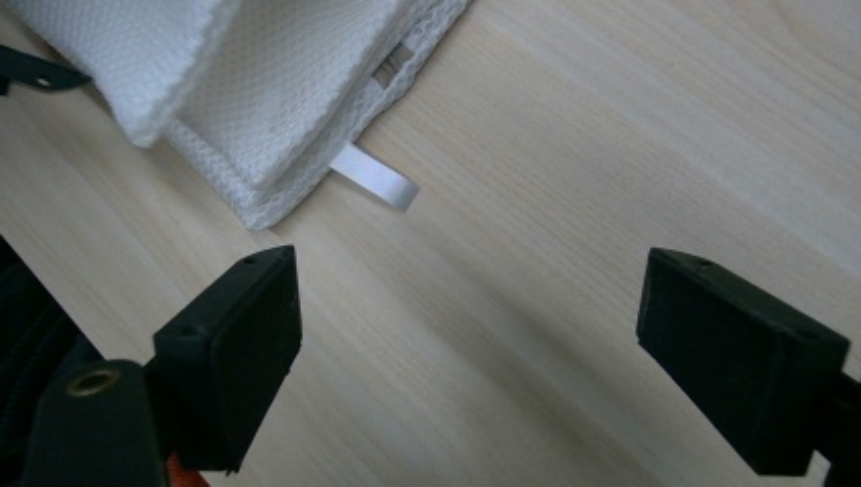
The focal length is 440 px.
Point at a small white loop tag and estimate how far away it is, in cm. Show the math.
Location: (374, 181)
Edges: (340, 154), (411, 201)
Size in the image = √((411 - 340)² + (201 - 154)²) = 85 px
Real size ≈ 3.2 cm
Distance from the camera = focal length · real size / size in the image = 440 · 3.2 / 85 = 16.6 cm
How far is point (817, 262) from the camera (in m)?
0.13
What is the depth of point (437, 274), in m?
0.15
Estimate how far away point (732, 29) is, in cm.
13.9
